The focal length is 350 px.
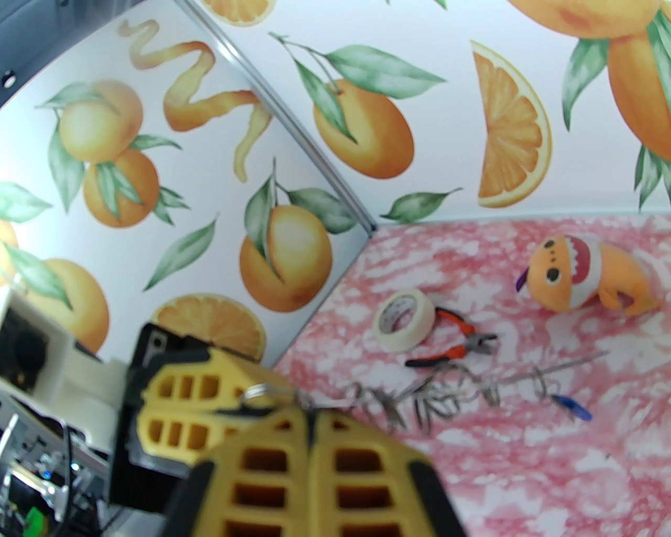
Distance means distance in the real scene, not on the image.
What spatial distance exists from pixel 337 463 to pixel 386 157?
79.2 centimetres

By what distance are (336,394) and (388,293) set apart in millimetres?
243

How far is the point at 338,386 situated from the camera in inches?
24.27

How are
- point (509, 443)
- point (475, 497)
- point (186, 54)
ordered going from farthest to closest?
point (186, 54) → point (509, 443) → point (475, 497)

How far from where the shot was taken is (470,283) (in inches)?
23.27

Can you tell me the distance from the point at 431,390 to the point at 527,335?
16.9 cm

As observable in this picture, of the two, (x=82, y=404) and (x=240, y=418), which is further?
(x=82, y=404)

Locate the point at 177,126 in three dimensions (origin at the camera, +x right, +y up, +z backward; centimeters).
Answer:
(-32.4, 30.1, -74.4)

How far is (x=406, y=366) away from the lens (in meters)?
0.54

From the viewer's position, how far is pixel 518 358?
16.36 inches

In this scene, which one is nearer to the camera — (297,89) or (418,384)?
(418,384)

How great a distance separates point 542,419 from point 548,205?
1.400 feet

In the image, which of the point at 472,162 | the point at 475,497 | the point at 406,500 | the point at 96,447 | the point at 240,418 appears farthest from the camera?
the point at 472,162

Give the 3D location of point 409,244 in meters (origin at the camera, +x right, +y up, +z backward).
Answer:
(0.224, 0.023, -0.809)

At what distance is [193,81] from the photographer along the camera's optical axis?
29.77 inches

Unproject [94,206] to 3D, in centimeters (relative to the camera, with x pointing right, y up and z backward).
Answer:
(-48.3, 10.3, -64.8)

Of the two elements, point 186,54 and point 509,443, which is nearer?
point 509,443

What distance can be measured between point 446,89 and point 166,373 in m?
0.62

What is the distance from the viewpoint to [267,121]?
869 mm

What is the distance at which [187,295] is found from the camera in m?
0.77

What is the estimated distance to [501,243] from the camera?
0.60 metres

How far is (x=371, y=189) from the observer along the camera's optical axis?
922 millimetres

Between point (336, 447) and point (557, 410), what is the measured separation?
420mm
